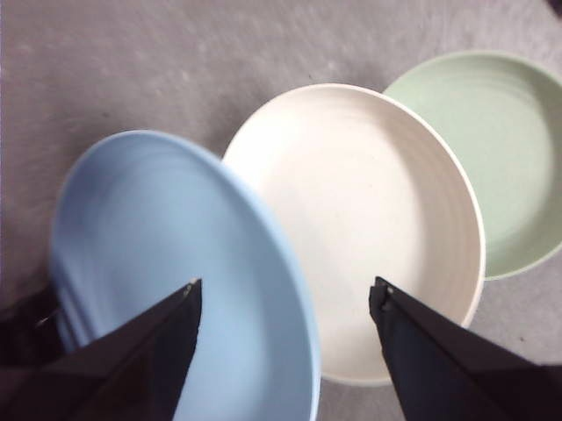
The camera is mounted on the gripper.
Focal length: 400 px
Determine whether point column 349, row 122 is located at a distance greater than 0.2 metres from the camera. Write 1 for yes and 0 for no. 1
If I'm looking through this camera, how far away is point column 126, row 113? 0.364 metres
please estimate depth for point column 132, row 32 0.399 metres
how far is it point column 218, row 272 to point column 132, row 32 0.307 metres
